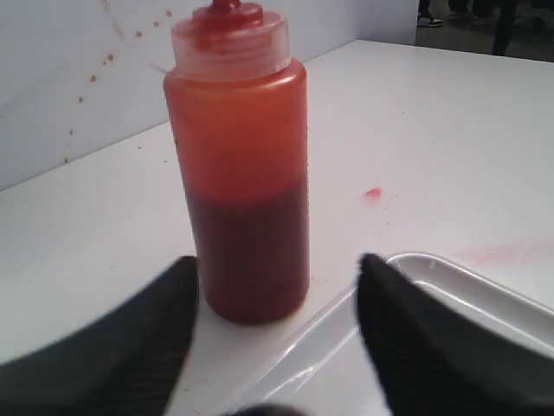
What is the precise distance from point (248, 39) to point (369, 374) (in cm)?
18.0

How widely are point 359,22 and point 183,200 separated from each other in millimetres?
552

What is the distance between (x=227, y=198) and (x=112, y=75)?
311 millimetres

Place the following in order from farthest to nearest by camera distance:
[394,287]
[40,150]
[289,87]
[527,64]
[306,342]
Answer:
[527,64], [40,150], [306,342], [289,87], [394,287]

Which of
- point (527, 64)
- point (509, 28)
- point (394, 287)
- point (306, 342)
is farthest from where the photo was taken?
point (509, 28)

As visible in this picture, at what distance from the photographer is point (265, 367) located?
0.230 meters

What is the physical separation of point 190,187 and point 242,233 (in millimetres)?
36

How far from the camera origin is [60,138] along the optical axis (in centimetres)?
43.8

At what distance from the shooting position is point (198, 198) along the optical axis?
0.714ft

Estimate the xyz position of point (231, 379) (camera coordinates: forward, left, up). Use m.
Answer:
(0.229, 0.023, -0.101)

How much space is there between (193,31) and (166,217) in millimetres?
210

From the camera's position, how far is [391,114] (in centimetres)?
51.6

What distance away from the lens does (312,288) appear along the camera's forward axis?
0.284 meters

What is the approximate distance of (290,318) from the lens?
0.864 ft

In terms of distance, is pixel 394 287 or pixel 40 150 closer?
pixel 394 287

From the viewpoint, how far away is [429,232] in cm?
32.4

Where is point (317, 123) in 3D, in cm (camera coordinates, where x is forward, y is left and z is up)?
(50.5, -5.0, 7.8)

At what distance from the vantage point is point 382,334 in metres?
0.097

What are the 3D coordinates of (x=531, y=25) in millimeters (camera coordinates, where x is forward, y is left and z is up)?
(2857, -1696, 1085)

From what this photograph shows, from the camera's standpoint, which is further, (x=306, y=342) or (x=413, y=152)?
(x=413, y=152)

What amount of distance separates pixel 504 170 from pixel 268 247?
271 millimetres

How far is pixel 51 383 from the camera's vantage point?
6.4 cm

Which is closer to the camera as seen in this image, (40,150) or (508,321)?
(508,321)
